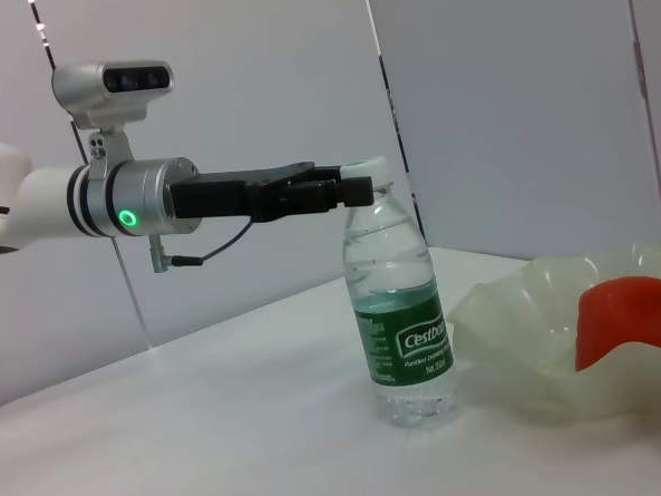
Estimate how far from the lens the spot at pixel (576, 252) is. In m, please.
0.707 meters
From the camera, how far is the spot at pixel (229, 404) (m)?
0.578 meters
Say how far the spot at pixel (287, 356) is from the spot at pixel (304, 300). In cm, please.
17.8 centimeters
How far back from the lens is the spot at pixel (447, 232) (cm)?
91.8 centimeters
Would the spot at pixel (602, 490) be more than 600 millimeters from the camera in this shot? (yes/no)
No
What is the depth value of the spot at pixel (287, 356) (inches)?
25.8 inches
